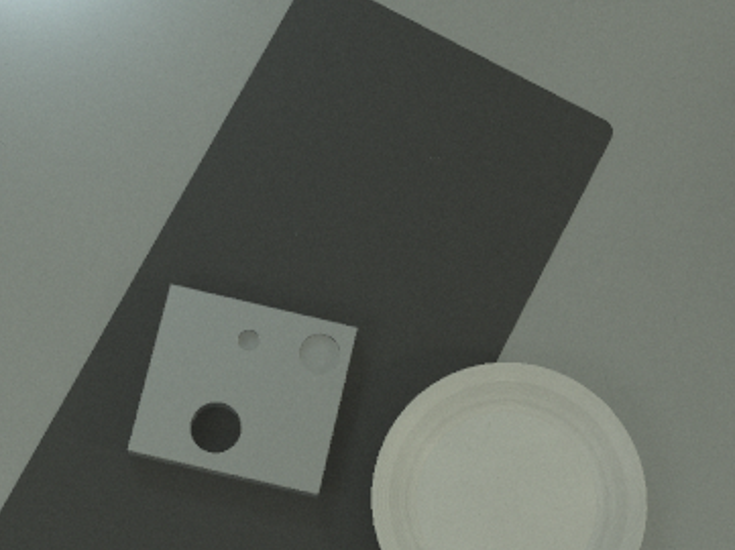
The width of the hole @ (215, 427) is 1.2 inches.
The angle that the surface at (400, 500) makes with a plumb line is 60°.
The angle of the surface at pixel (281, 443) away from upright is 90°.
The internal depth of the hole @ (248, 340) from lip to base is 0.2 inches.
